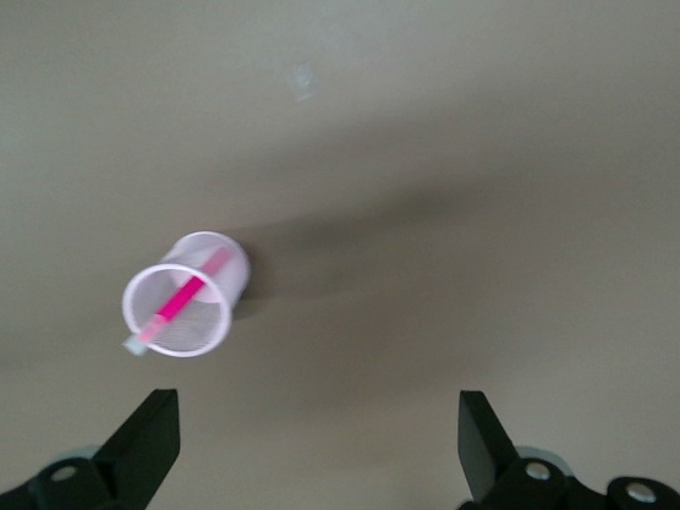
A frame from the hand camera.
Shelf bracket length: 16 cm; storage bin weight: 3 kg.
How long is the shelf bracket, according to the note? 16 cm
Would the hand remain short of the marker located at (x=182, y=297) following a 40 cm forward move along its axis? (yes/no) No
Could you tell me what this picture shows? A pale round holder with a bright pink, pen-like object in it sits on a plain greyish-beige surface, with two black gripper fingers at the bottom edge.
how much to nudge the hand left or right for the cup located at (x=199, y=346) Left: 12.5 cm
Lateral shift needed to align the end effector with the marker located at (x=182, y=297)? Left: 14.4 cm
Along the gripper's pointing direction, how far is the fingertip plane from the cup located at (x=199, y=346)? 25.3 cm
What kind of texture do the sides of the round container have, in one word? Mesh
